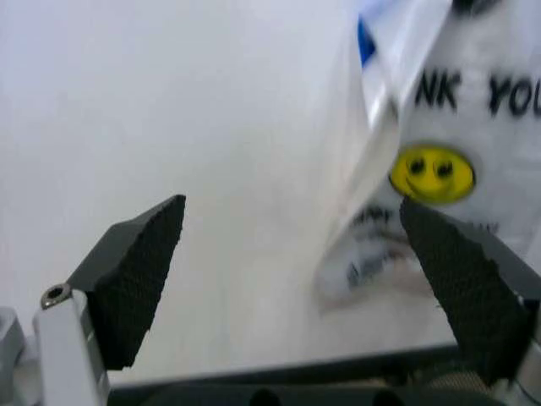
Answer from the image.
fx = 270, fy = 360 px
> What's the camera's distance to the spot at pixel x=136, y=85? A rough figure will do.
Roughly 31 cm.
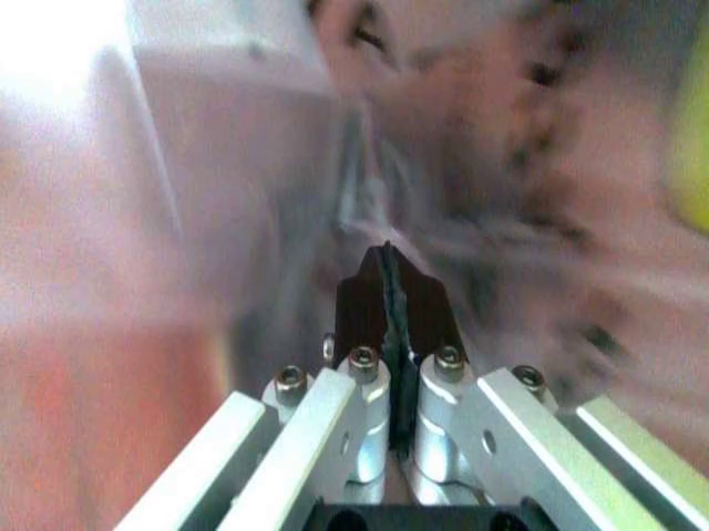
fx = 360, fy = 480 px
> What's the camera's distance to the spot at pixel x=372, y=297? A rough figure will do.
Roughly 11 cm.
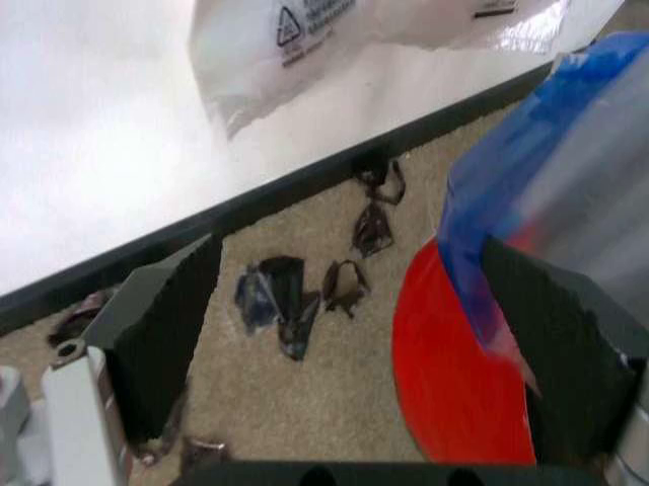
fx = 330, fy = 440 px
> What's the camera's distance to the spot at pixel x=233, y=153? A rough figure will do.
Roughly 33 cm.
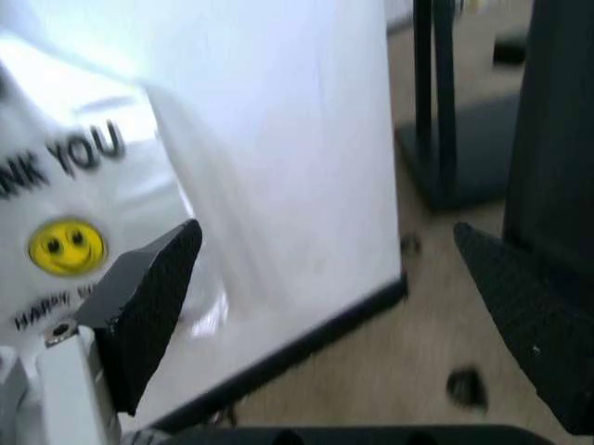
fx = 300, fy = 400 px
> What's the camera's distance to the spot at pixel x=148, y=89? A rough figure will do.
Roughly 39 cm.
